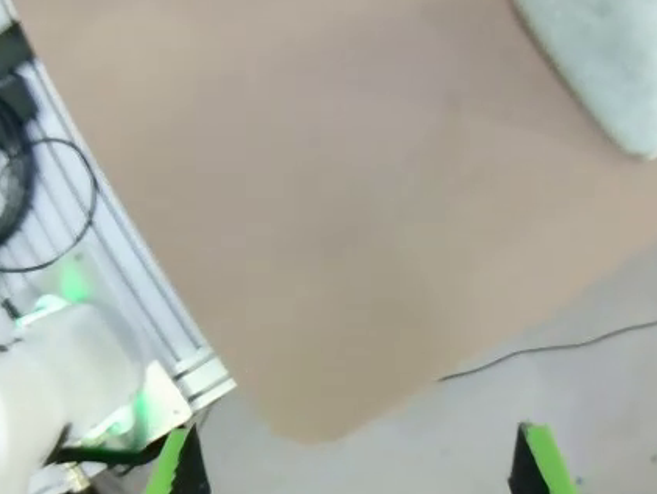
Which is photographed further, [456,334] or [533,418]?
[533,418]

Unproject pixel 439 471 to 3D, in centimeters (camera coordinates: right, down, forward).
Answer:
(29.7, 59.8, 140.5)

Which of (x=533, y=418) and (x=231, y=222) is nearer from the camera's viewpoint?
(x=231, y=222)

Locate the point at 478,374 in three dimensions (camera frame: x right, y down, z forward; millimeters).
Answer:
(384, 324, 1382)

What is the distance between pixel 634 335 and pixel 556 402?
0.28 m

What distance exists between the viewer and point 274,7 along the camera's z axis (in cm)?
44.6

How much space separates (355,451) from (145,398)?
92.1 cm

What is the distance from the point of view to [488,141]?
17.45 inches

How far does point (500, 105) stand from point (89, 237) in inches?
18.60

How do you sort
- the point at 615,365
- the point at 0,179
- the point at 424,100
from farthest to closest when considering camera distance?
the point at 615,365
the point at 0,179
the point at 424,100

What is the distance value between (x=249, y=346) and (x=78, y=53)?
1.013ft

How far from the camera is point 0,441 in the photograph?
1.174ft

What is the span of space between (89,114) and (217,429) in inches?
45.12

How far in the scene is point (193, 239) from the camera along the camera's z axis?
467 millimetres

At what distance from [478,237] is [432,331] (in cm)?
8.7

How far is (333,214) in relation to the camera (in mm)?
457

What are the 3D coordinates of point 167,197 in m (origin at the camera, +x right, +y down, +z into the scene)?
(-0.137, -0.043, 0.466)

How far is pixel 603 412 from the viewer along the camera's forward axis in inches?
53.77

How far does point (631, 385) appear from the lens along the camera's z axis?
4.449 ft

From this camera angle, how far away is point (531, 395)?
137.6cm

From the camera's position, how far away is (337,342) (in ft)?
1.53

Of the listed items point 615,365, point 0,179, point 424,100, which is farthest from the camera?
point 615,365

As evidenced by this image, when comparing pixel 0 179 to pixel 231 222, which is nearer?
pixel 231 222
